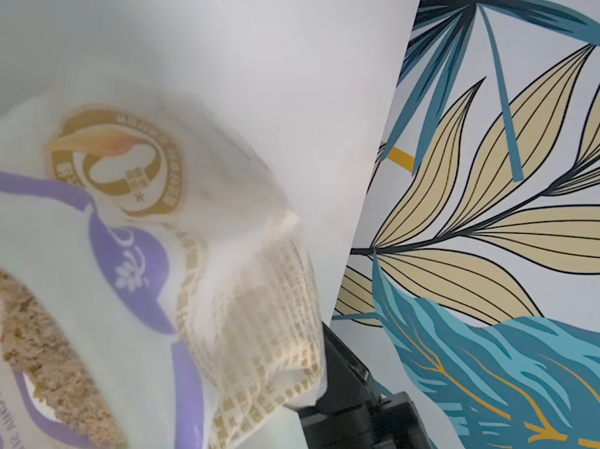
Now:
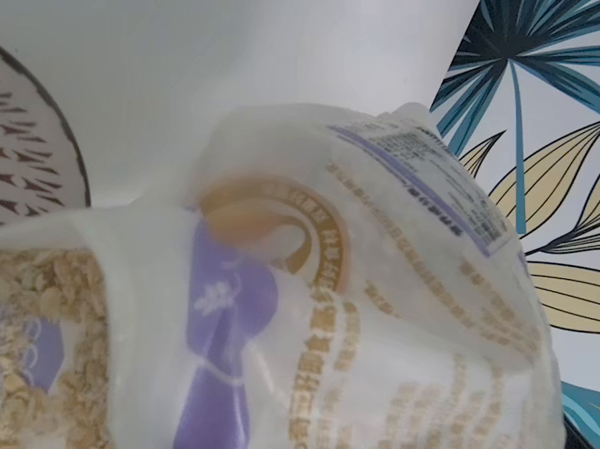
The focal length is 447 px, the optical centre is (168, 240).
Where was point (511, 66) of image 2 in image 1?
[481, 10]
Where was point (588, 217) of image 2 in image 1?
[587, 150]
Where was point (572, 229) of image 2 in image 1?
[572, 166]
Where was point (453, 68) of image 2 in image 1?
[420, 25]
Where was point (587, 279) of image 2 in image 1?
[596, 217]
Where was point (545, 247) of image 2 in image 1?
[547, 190]
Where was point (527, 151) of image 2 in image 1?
[512, 94]
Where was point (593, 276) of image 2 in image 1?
out of view
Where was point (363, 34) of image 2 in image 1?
[285, 8]
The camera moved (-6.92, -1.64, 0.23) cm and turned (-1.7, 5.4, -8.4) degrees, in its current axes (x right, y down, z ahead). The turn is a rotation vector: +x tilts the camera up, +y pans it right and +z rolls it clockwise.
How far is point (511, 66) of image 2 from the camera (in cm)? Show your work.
Match in image 1: (481, 10)
Lens distortion: small, but non-square pixels can throw off triangulation
Depth by eye ≈ 53.4 cm
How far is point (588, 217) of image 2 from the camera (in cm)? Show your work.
Match in image 1: (587, 150)
Lens distortion: small
Without the rotation = (587, 150) rotated by (1.7, -5.4, 8.4) degrees = (524, 199)
Parallax in x = 524 - 588 = -64 px
Pixels from centre = 524 - 168 = 356 px
Depth = (focal length × move right - pixels from centre × move ahead) / parallax = (447 × (-6.92) - 356 × 0.23) / (-64) = (-3093.24 - 81.88) / (-64) = -3175.12 / (-64) = 49.6 cm
